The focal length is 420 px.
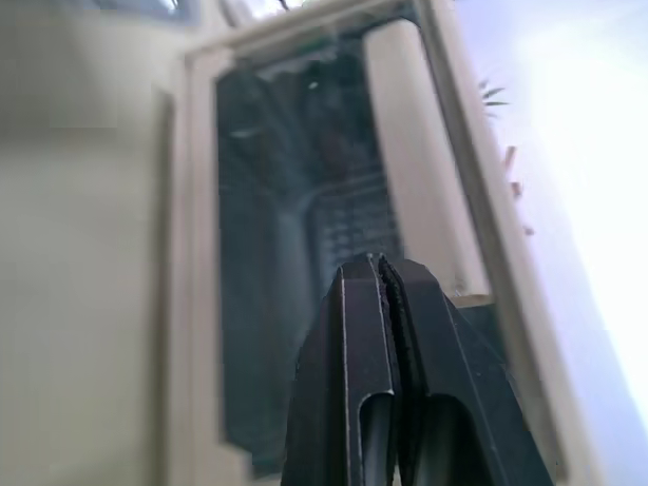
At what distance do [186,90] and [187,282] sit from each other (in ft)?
0.437

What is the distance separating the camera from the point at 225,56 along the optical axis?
27.7cm

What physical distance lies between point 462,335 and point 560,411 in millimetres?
107

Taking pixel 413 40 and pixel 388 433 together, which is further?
pixel 413 40

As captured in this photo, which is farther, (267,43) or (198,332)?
(267,43)

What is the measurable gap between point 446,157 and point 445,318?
126mm

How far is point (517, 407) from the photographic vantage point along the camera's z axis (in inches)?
2.34

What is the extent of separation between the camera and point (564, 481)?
0.453 feet

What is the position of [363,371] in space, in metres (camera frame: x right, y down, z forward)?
(0.006, 0.019, 0.060)

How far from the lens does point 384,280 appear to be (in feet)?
0.263

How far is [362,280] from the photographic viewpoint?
0.253 ft

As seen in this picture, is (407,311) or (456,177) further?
(456,177)

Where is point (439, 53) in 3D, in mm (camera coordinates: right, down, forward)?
(56, -91, 201)

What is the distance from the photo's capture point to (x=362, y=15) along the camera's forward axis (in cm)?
25.0

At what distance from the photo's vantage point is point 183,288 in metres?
0.202

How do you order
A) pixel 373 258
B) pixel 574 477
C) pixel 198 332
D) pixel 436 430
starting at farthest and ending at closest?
pixel 198 332 > pixel 574 477 > pixel 373 258 > pixel 436 430

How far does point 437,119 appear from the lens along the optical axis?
0.616 feet

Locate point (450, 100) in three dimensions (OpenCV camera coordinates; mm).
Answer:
(57, -65, 190)

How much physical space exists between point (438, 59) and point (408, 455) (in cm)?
18.6

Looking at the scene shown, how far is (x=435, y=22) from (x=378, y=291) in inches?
7.29

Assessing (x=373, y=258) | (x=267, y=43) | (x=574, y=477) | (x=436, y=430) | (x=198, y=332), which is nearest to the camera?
(x=436, y=430)

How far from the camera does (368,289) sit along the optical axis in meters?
0.074

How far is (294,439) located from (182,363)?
5.67 inches
